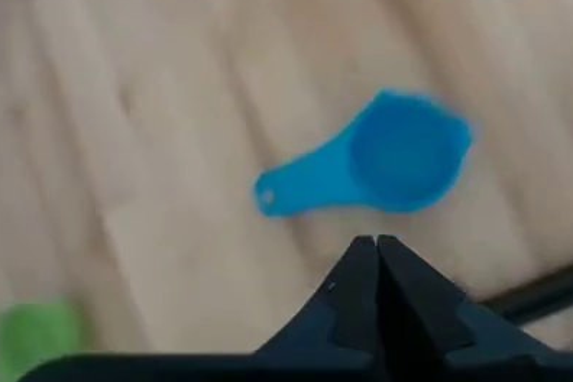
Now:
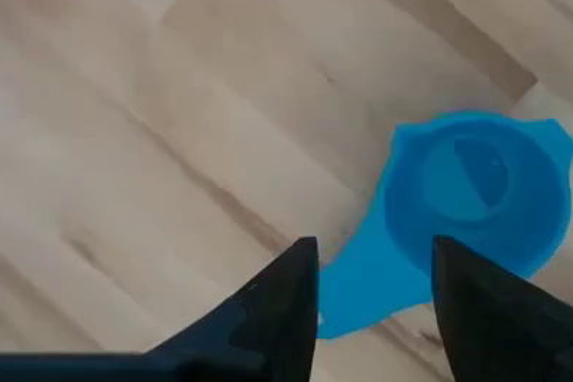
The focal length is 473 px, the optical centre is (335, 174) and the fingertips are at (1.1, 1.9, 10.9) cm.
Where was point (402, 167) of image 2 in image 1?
[374, 112]
